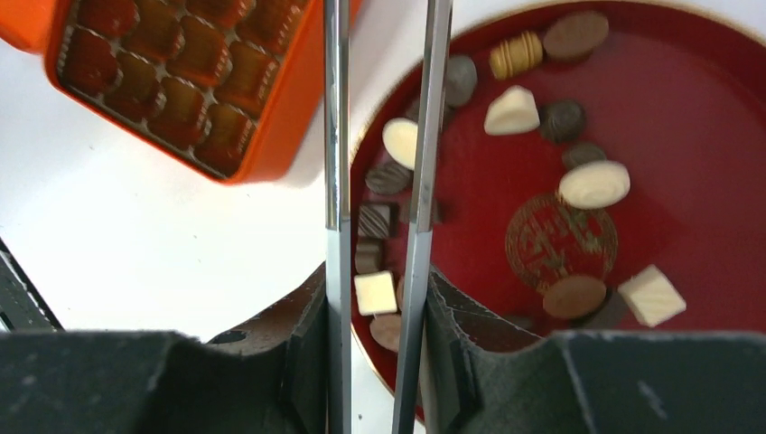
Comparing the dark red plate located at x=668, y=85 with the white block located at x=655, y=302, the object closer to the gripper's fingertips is the white block.
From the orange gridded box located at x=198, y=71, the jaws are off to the right as seen in the photo.
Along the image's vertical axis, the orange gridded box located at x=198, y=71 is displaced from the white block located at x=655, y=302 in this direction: up.
